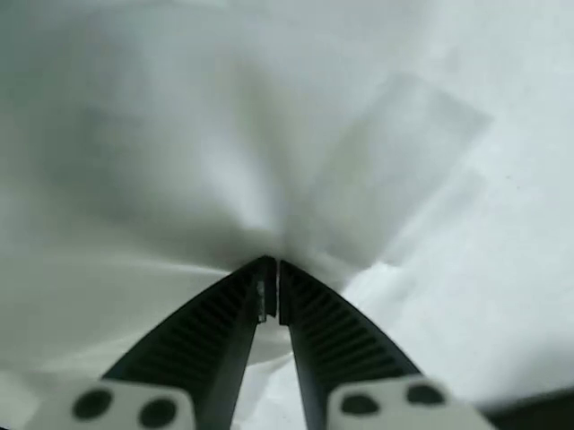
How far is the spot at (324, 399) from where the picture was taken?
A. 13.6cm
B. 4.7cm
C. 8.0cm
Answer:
C. 8.0cm
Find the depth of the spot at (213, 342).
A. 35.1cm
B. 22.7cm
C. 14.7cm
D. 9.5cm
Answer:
D. 9.5cm
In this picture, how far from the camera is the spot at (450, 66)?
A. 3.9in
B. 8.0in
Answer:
A. 3.9in
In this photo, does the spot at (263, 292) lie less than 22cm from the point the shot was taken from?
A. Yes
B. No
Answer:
A. Yes
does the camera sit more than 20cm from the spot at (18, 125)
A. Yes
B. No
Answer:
B. No
